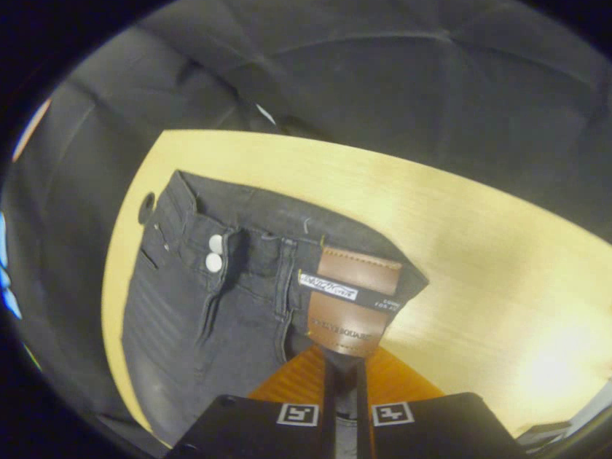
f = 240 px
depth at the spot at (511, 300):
9.2 cm
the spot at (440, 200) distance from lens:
12.8 cm
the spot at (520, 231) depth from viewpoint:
9.8 cm
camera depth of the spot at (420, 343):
11.5 cm
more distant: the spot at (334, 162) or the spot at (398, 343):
the spot at (334, 162)
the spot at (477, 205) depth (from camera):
11.6 cm
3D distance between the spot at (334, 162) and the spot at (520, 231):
14.4 cm
